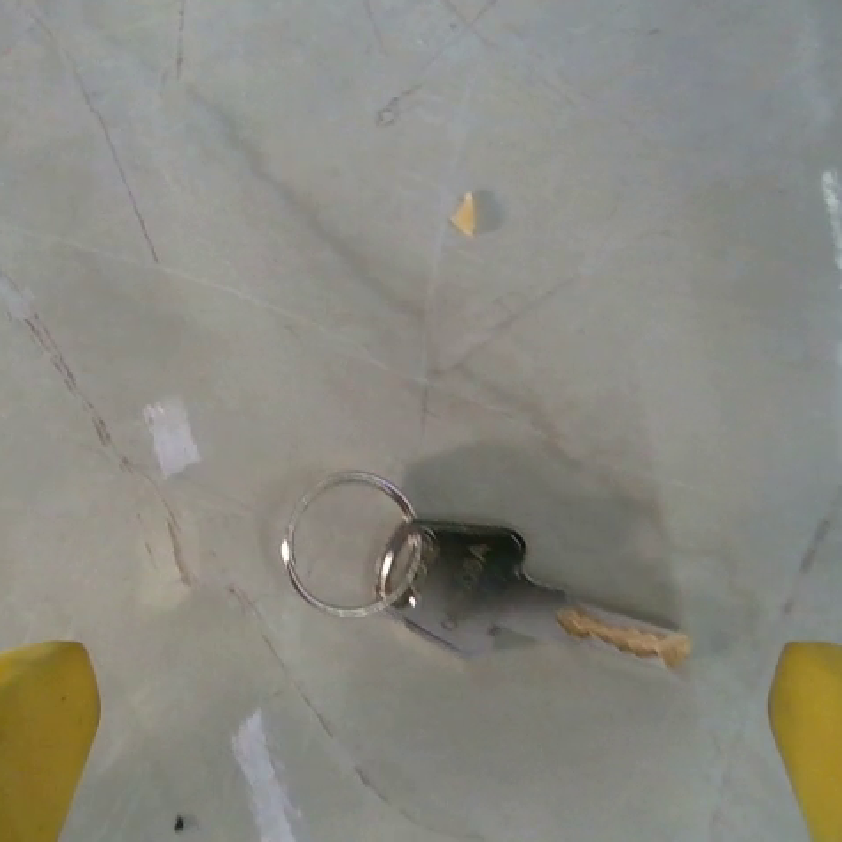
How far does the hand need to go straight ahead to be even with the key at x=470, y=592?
Approx. 2.3 cm.
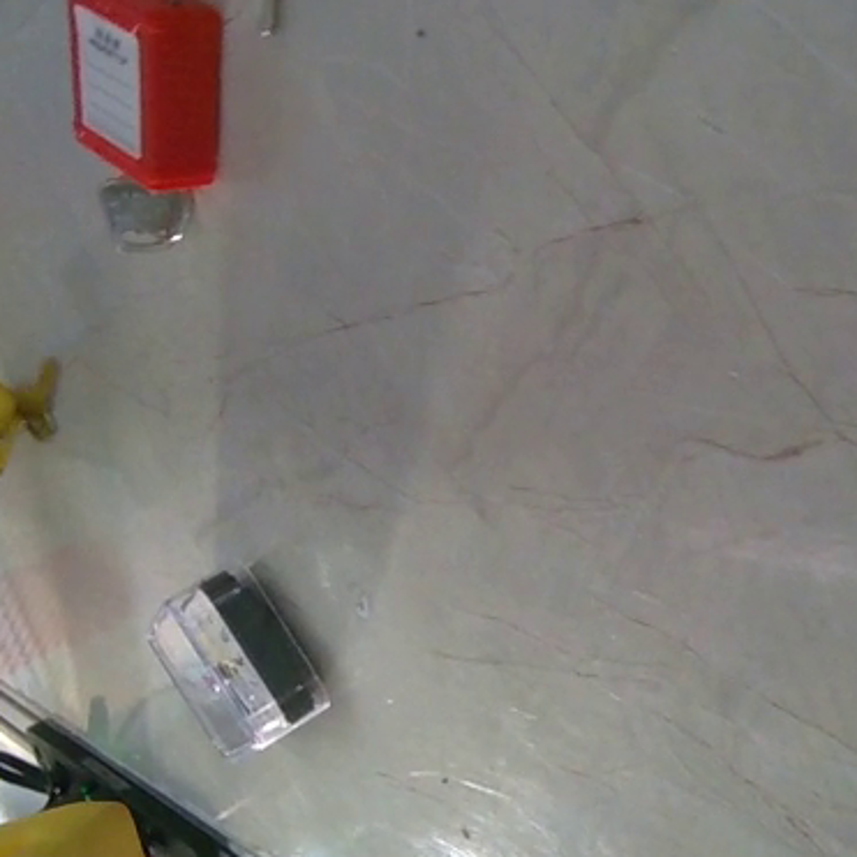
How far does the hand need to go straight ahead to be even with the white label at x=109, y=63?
Approx. 18.8 cm.
